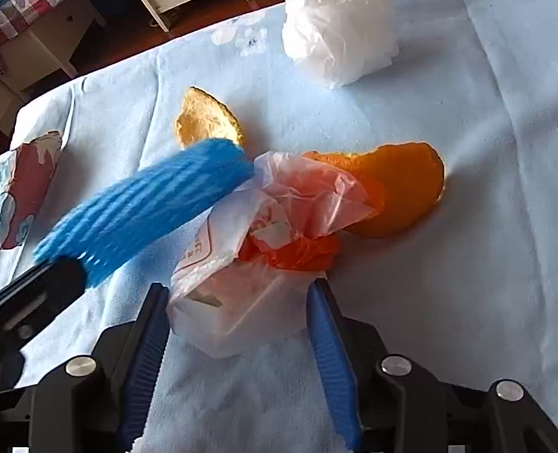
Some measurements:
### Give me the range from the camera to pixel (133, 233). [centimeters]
13.8 cm

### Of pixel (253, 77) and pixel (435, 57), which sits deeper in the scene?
pixel (253, 77)

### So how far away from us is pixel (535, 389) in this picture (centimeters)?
10.3 cm

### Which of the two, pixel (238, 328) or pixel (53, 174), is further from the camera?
pixel (53, 174)

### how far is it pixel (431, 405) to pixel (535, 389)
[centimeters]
6.6 cm

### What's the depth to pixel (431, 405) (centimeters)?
7.1 cm

